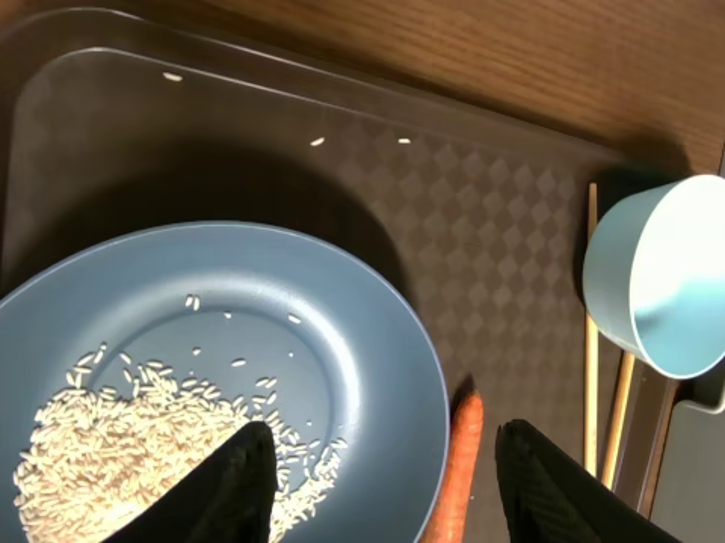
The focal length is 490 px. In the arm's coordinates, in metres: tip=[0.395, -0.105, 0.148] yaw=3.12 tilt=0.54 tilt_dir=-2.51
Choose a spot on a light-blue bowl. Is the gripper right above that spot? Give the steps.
Light-blue bowl: pixel (674, 246)
Going straight down, the gripper lands at: (248, 302)
Gap right in the picture ≈ 0.278 m
Gap up in the picture ≈ 0.021 m
Picture right, in the arm's axes = (cos(yaw), sin(yaw)) = (cos(3.12), sin(3.12)) = (-1.000, 0.022)
Picture up, in the arm's axes = (-sin(yaw), cos(yaw)) = (-0.022, -1.000)
Move = gap right × picture right + gap up × picture up = 0.278 × (-1.000, 0.022) + 0.021 × (-0.022, -1.000) = (-0.278, -0.015) m
New position = tip + move = (0.395, -0.105) + (-0.278, -0.015) = (0.117, -0.120) m
Distance to move = √((-0.278)² + (-0.015)²) = 0.278 m
Lined up (within 0.02 m)? 0.278 ≥ 0.02, so no
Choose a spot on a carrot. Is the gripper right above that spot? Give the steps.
Carrot: pixel (459, 466)
Going straight down, the gripper lands at: (248, 302)
Gap right in the picture ≈ 0.111 m
Gap up in the picture ≈ -0.101 m
Picture right, in the arm's axes = (cos(yaw), sin(yaw)) = (cos(3.12), sin(3.12)) = (-1.000, 0.022)
Picture up, in the arm's axes = (-sin(yaw), cos(yaw)) = (-0.022, -1.000)
Move = gap right × picture right + gap up × picture up = 0.111 × (-1.000, 0.022) + (-0.101) × (-0.022, -1.000) = (-0.109, 0.103) m
New position = tip + move = (0.395, -0.105) + (-0.109, 0.103) = (0.286, -0.002) m
Distance to move = √((-0.109)² + 0.103²) = 0.150 m
Lined up (within 0.02 m)? 0.150 ≥ 0.02, so no
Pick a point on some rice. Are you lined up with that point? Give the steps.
Rice: pixel (117, 445)
Going straight down, the gripper lands at: (248, 302)
Gap right in the picture ≈ -0.058 m
Gap up in the picture ≈ -0.059 m
Picture right, in the arm's axes = (cos(yaw), sin(yaw)) = (cos(3.12), sin(3.12)) = (-1.000, 0.022)
Picture up, in the arm's axes = (-sin(yaw), cos(yaw)) = (-0.022, -1.000)
Move = gap right × picture right + gap up × picture up = -0.058 × (-1.000, 0.022) + (-0.059) × (-0.022, -1.000) = (0.059, 0.058) m
New position = tip + move = (0.395, -0.105) + (0.059, 0.058) = (0.454, -0.047) m
Distance to move = √(0.059² + 0.058²) = 0.083 m
Lined up (within 0.02 m)? 0.083 ≥ 0.02, so no
